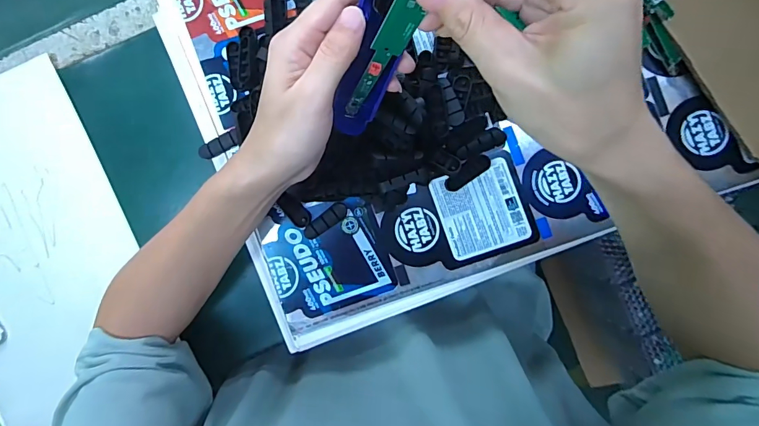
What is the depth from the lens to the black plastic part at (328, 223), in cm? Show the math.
Edge pixels: (305, 236), (345, 205)
Real span across the line of sight ≈ 5.0 cm
Span in the image = √((345 − 305)² + (236 − 205)²) = 51 px
Focal length ≈ 410 px
Depth = focal length × real span ÷ span in the image = 410 × 5.0 ÷ 51 = 40.2 cm
